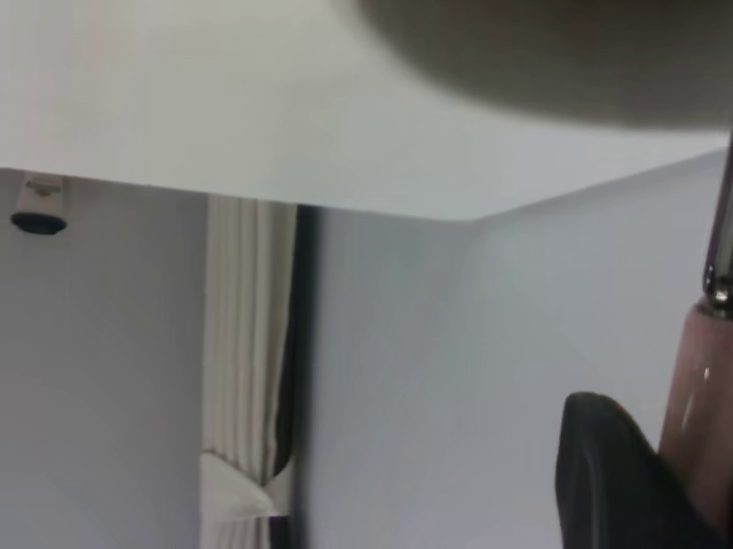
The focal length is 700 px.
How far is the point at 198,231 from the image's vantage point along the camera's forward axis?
4.543 ft

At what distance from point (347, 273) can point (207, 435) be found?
0.409 meters

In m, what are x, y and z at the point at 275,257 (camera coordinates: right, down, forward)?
(-0.148, -0.038, 1.052)

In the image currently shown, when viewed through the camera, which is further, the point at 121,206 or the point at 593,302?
the point at 121,206

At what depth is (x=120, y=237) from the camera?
133.8 centimetres

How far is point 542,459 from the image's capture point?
1.904 ft

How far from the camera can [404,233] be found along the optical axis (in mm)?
840

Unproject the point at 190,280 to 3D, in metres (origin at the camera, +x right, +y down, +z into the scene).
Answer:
(-0.357, -0.005, 1.370)

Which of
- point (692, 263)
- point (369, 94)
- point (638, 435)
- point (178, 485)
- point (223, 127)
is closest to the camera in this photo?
point (638, 435)

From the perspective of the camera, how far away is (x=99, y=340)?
51.41 inches

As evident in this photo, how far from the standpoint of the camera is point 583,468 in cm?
10.9

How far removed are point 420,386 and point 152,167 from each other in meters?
0.415

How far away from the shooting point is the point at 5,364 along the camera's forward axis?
125.4cm

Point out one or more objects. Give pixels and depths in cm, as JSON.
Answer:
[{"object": "pink handle", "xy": [693, 390], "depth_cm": 10.8}]

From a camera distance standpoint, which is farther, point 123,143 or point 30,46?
point 123,143

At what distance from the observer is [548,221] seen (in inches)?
23.22

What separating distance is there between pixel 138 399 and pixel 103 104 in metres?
1.053

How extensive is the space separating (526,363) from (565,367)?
0.170 ft
